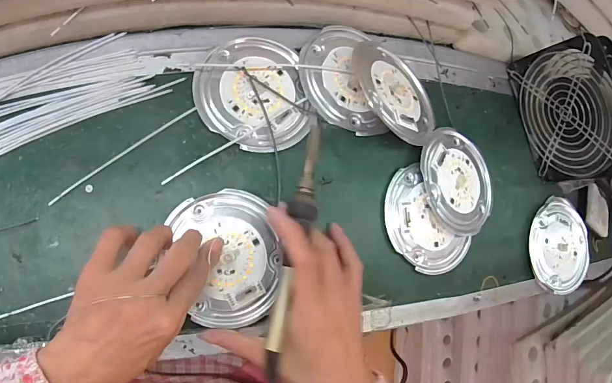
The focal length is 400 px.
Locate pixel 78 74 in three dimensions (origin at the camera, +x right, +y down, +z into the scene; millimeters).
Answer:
(-182, -108, 288)

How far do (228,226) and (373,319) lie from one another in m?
0.152

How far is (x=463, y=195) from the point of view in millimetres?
387

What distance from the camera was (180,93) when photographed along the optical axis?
31.7 centimetres

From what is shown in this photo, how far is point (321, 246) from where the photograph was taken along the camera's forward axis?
28.8cm

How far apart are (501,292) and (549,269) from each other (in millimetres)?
87

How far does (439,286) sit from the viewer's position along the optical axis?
0.371 m

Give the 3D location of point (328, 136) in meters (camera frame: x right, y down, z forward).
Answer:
(0.021, -0.049, 0.356)

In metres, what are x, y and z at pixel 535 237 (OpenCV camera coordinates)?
(0.277, 0.038, 0.421)

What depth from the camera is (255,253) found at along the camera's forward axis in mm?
312

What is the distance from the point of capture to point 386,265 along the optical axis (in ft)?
1.159

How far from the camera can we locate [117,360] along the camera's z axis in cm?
21.1

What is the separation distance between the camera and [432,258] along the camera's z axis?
1.218ft

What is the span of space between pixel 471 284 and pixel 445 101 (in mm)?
190

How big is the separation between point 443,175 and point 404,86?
92mm

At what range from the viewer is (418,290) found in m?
0.361
